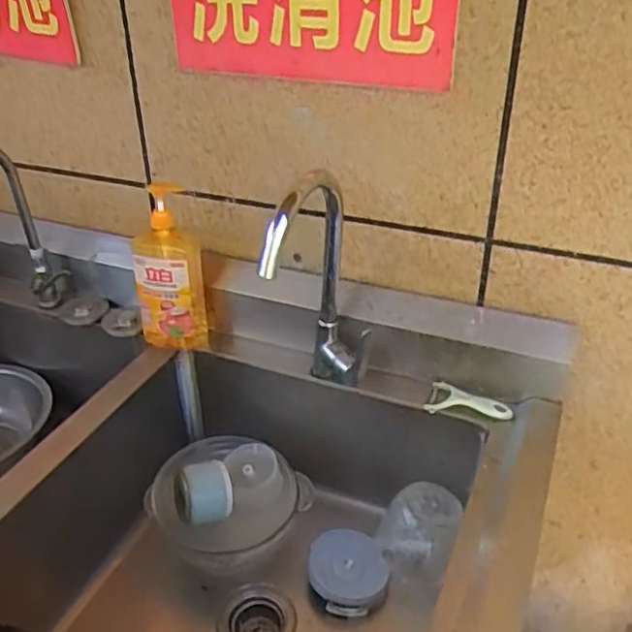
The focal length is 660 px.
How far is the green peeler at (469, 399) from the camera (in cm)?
96.2
